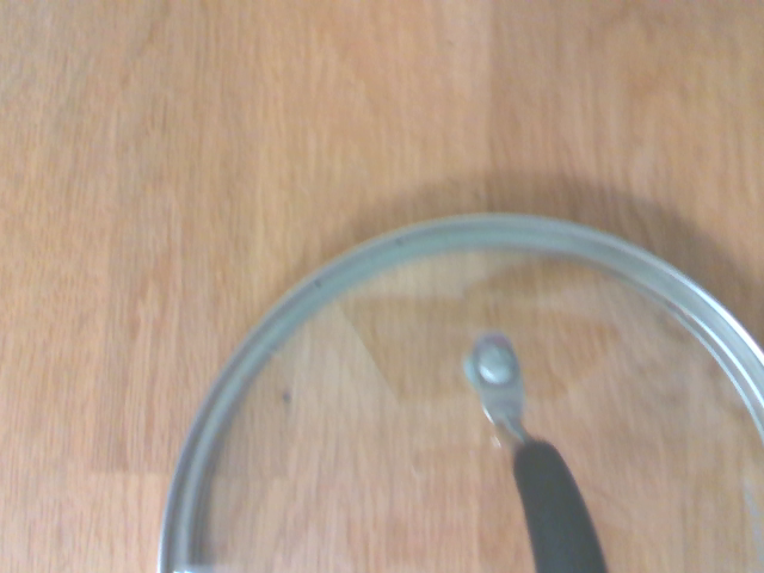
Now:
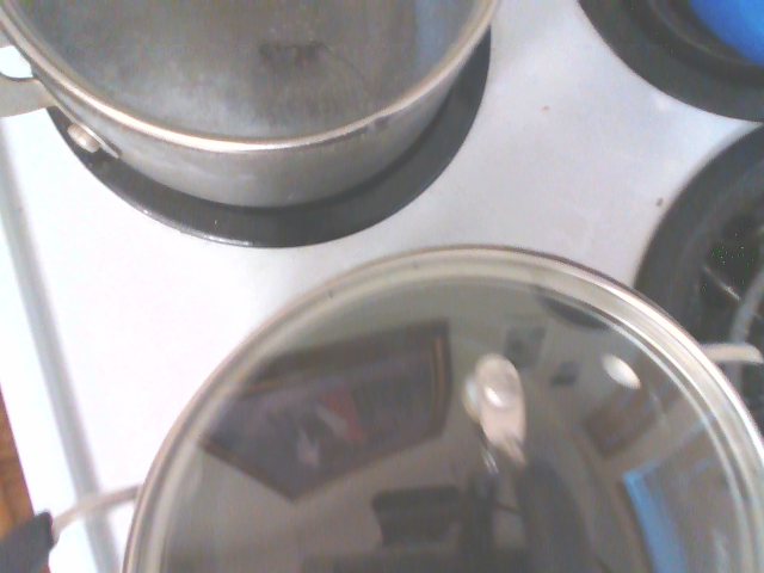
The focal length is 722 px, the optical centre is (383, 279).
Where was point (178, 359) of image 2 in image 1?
out of view
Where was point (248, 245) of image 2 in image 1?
out of view
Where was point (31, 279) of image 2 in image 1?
out of view
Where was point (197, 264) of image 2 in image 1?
out of view
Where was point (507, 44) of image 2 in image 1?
out of view
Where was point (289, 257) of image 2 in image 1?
out of view
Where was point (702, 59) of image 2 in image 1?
out of view
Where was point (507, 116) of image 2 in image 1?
out of view
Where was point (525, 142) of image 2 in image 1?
out of view
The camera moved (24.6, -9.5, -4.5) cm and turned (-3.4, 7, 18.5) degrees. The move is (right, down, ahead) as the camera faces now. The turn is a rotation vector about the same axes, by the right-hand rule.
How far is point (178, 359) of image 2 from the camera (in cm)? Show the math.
In image 1: out of view, so can't triangulate
Estimated depth ~ 28.2 cm
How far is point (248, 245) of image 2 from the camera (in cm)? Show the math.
In image 1: out of view, so can't triangulate
Estimated depth ~ 28.5 cm
